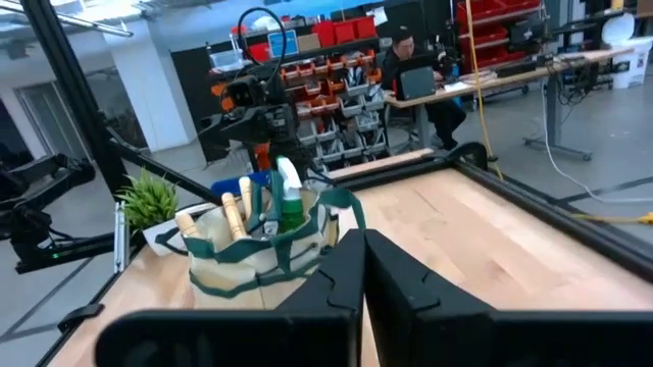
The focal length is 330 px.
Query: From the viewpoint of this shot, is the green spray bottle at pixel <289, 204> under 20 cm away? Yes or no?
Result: no
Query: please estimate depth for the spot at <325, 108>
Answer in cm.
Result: about 232.3 cm
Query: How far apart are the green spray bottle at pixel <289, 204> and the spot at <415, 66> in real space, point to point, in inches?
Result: about 81.4 in
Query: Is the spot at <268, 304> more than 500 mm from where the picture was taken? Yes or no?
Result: no
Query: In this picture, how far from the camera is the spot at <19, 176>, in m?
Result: about 0.689 m
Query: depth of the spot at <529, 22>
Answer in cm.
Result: about 444.5 cm
